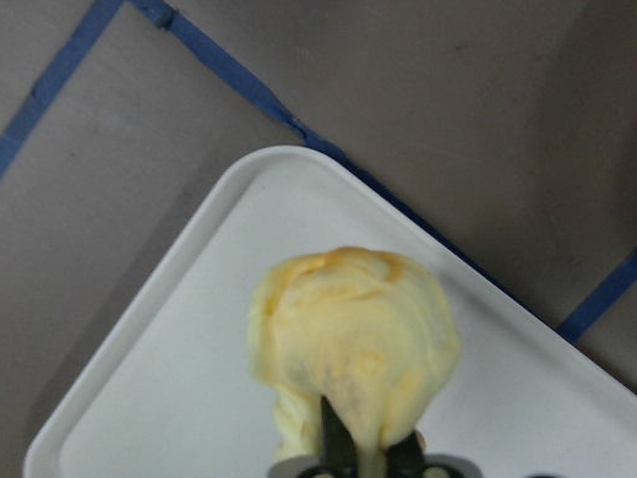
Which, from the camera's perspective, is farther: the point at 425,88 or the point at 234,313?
the point at 234,313

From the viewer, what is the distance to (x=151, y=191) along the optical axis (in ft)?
0.813

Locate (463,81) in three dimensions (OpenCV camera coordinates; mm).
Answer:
(59, -64, 226)

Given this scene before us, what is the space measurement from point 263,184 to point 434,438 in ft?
0.446

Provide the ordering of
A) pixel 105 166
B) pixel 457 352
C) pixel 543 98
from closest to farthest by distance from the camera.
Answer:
pixel 457 352
pixel 543 98
pixel 105 166

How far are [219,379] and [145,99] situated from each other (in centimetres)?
12.8

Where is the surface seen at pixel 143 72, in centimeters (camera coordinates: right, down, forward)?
(-7.4, -7.0, 23.8)

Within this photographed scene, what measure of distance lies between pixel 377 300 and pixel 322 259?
0.089 feet

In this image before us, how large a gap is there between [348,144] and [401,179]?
0.027 meters

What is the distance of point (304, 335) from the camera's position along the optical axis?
159 millimetres

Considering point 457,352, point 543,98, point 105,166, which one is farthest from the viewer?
point 105,166

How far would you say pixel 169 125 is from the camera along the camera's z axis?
9.49 inches

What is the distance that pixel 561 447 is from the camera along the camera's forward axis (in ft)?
0.823

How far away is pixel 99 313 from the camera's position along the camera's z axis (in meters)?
0.261

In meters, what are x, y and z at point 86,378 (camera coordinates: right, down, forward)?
(-0.106, 0.063, 0.262)

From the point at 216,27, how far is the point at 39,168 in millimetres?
100

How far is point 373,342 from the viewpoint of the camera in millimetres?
149

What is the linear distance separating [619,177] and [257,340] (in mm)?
160

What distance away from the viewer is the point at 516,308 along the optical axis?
235 mm

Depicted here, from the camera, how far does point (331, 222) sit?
0.241 m

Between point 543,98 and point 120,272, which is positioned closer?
point 543,98

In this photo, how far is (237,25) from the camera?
230mm

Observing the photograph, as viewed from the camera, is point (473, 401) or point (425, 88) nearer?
point (425, 88)
